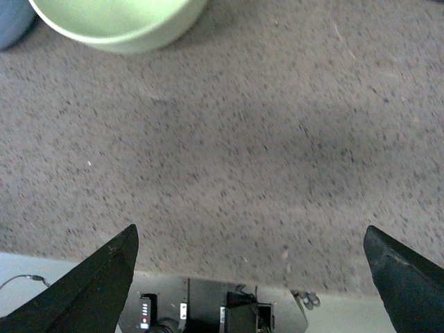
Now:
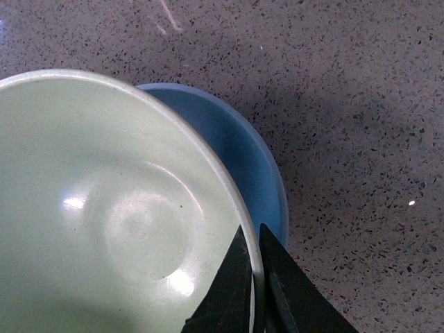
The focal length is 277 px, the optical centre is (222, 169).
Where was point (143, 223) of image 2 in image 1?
out of view
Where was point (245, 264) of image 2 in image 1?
on the gripper
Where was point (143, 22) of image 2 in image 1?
out of view
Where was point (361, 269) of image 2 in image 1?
out of view
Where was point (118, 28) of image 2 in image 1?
out of view
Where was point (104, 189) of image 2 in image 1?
out of view
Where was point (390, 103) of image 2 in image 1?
out of view
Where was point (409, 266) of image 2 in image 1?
out of view
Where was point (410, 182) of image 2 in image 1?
out of view
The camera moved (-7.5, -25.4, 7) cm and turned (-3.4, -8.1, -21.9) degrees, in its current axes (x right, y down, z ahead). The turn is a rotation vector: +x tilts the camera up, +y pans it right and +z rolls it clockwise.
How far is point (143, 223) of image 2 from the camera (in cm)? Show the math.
In image 1: out of view, so can't triangulate
Depth by eye ≈ 13.7 cm
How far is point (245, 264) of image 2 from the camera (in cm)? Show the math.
In image 1: it moves with the camera, so can't triangulate
Depth by eye ≈ 7.7 cm
